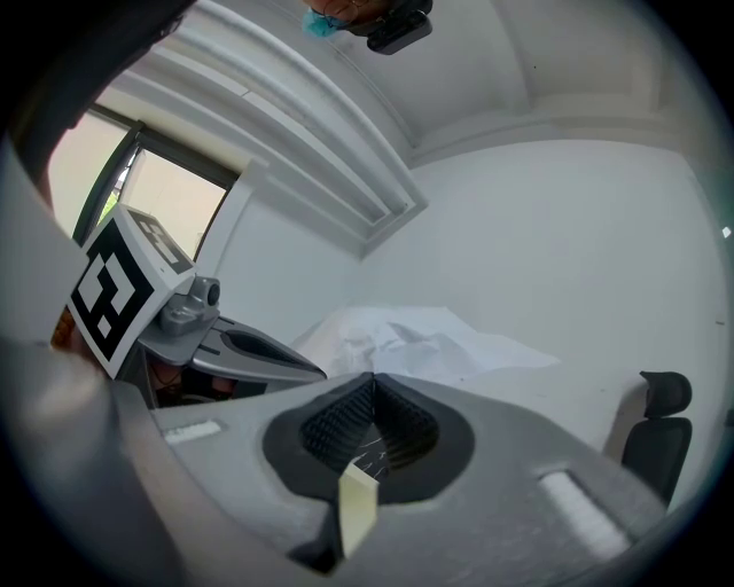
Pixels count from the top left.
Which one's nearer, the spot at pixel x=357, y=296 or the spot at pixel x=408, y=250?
The spot at pixel x=408, y=250
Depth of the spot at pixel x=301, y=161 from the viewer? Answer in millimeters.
1029 millimeters
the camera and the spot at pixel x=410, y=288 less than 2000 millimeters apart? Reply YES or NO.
YES
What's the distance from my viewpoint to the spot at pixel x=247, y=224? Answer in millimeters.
872 millimeters
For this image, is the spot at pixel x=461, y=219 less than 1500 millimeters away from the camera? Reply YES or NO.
YES
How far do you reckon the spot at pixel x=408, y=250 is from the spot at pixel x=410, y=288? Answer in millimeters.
291 millimeters
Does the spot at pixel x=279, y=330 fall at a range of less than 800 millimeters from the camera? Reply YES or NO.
NO
